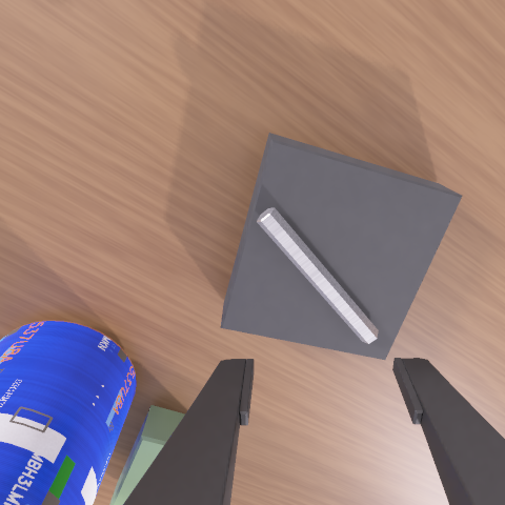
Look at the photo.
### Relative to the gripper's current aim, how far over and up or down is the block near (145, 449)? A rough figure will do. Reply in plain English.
The alignment correction needed for the block near (145, 449) in the gripper frame is 3 inches left and 4 inches down.

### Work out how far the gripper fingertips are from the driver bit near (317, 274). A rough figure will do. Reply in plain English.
Distance from the claw tips to the driver bit near (317, 274) is estimated at 2 inches.

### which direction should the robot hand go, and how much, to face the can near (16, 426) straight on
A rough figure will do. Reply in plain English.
To line the gripper up with the can near (16, 426), it should move 4 inches left and 1 inch down.

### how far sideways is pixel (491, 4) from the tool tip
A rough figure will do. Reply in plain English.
The sideways correction needed to align the end effector with pixel (491, 4) is 3 inches right.

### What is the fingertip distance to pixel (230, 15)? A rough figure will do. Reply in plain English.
Straight-line range from the fingertips to pixel (230, 15): 5 inches.

